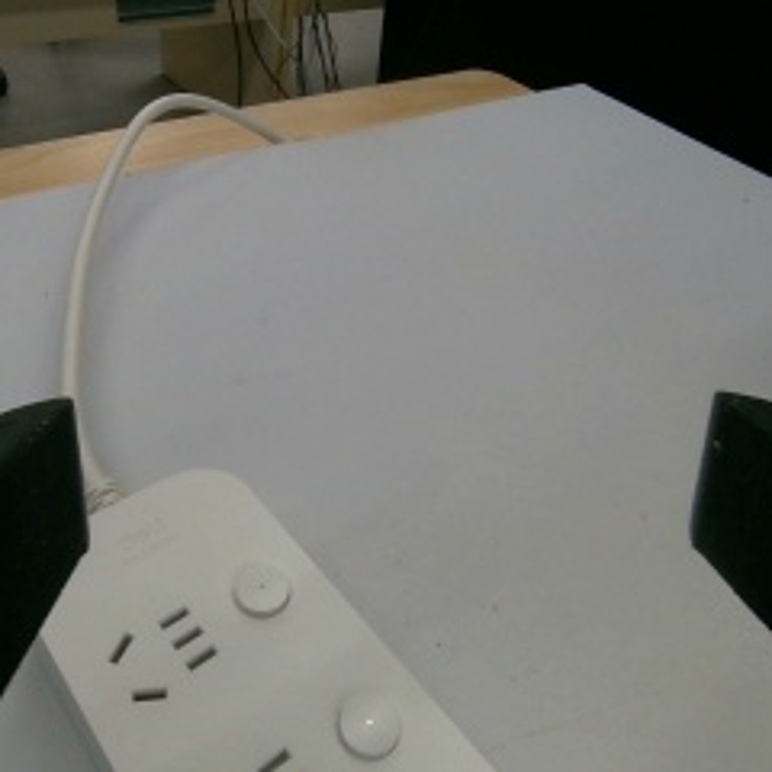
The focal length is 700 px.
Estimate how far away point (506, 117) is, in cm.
49.5
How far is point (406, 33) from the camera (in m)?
1.306
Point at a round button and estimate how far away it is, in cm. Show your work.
Pixel: (371, 718)
Edge pixels: (339, 725), (400, 725)
Apparent span = 400 - 339 = 61 px
Real span ≈ 1.4 cm
Distance = focal length · real span / apparent span = 700 · 1.4 / 61 = 16.1 cm
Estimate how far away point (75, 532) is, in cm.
9.3
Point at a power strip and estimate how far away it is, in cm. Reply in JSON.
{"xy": [229, 670], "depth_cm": 16.5}
